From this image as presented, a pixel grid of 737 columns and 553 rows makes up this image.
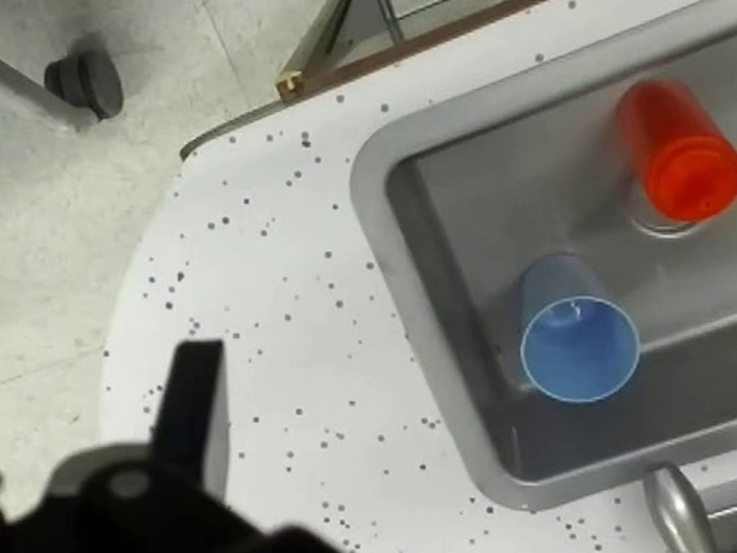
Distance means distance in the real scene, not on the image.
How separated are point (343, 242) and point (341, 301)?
27mm

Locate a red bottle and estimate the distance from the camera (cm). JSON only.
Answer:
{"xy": [688, 169], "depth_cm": 38.5}

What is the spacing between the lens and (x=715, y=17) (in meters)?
0.384

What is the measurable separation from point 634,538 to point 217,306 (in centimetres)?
21.2

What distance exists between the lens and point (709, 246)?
0.489 meters

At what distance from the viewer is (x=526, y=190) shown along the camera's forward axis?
485 mm

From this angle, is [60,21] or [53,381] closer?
[60,21]

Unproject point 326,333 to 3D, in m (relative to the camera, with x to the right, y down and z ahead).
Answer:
(-0.018, 0.024, 0.447)

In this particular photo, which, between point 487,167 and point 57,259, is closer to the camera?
point 487,167

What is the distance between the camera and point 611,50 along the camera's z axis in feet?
1.287

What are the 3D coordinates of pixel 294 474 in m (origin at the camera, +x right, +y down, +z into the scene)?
(-0.034, 0.090, 0.472)

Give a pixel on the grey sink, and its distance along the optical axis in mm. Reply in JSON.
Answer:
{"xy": [422, 310], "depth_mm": 435}

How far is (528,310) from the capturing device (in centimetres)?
47.0

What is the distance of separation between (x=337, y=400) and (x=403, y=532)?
7.2 cm

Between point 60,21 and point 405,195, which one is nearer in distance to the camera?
point 405,195

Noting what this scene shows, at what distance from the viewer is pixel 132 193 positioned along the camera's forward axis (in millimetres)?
1022

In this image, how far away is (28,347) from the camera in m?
1.097

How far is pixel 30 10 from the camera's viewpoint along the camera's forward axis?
3.170 feet

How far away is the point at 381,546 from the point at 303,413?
76 mm

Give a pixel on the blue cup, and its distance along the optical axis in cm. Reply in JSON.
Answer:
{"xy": [580, 352], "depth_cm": 45.5}
